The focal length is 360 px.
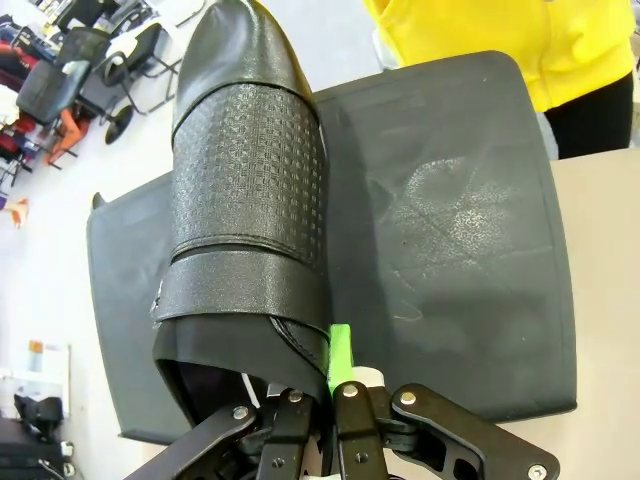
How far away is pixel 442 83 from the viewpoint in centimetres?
22.4

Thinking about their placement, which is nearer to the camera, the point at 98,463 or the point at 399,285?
the point at 399,285

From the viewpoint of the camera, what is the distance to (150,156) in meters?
2.11

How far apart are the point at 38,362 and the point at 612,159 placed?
2.91 meters

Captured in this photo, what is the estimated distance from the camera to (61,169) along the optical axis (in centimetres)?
278.5

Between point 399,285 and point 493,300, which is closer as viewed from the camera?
point 493,300

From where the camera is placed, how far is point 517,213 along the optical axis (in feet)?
0.67

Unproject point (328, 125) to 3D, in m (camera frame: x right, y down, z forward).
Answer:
(0.003, -0.087, 0.252)

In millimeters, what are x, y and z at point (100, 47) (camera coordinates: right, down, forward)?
(-1659, -1474, 2046)

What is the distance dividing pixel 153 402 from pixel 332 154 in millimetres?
280

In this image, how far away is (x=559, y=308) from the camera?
190 mm

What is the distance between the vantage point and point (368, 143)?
0.24m

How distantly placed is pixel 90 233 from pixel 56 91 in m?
2.75

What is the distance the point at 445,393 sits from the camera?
21.3cm

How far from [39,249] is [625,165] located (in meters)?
3.64

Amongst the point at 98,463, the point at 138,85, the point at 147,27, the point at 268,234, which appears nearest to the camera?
the point at 268,234

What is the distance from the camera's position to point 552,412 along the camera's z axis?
0.605ft

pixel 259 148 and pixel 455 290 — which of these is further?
pixel 455 290

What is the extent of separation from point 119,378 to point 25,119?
3.88 m

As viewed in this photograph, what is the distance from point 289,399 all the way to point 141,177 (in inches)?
91.93

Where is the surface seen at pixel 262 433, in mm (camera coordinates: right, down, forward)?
(-17, 53, 93)

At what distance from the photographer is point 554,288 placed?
0.631 feet

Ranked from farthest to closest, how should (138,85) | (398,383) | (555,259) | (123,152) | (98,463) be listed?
(138,85), (123,152), (98,463), (398,383), (555,259)
